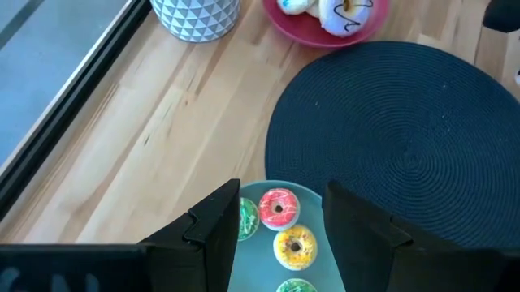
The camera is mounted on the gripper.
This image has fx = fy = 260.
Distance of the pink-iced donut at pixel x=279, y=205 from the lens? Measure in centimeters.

About 31.3 cm.

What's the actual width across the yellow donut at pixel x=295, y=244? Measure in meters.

About 0.050 m.

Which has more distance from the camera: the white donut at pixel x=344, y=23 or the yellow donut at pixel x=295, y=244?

The white donut.

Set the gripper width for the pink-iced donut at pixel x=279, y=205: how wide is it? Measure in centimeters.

About 4.8 cm.

